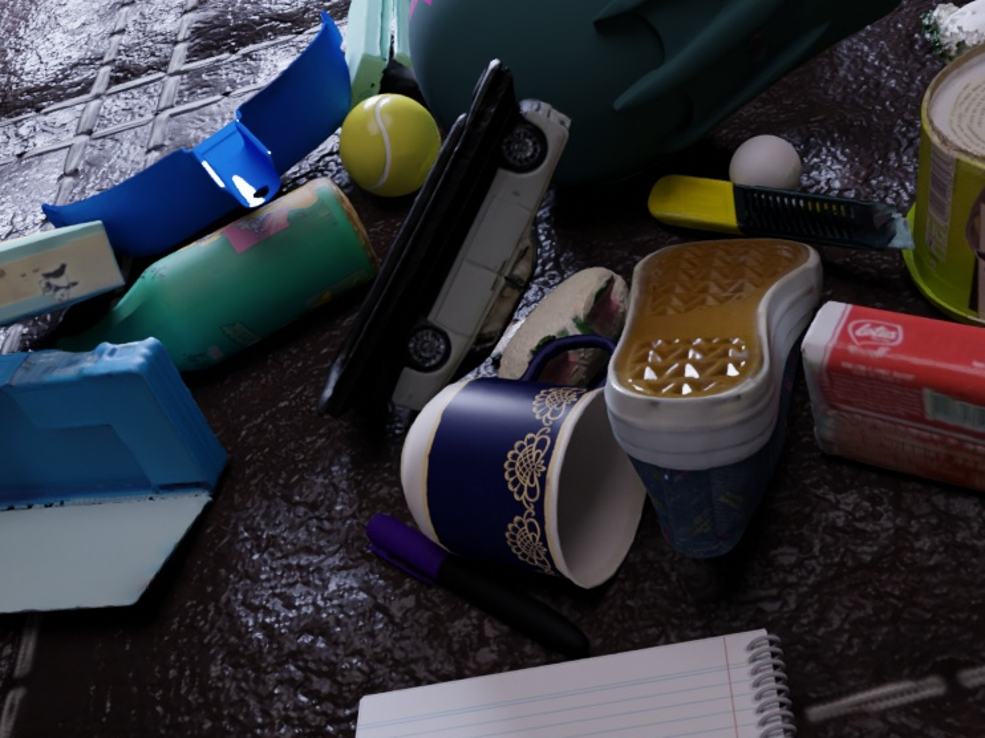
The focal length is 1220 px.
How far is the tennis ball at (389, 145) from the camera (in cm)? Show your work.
Edges: (389, 93), (389, 198)
Physical span ≈ 6.7 cm
Span in the image = 198 - 93 = 105 px
Depth = focal length * physical span / span in the image = 1220 * 6.7 / 105 = 77.8 cm
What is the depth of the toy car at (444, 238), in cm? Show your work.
Edges: (506, 64), (331, 415)
Physical span ≈ 19.9 cm
Span in the image = sqrt((506 - 331)^2 + (415 - 64)^2) = 392 px
Depth = focal length * physical span / span in the image = 1220 * 19.9 / 392 = 61.9 cm
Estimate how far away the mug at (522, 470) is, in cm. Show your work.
Edges: (400, 483), (643, 483)
Physical span ≈ 10.7 cm
Span in the image = 643 - 400 = 243 px
Depth = focal length * physical span / span in the image = 1220 * 10.7 / 243 = 53.7 cm
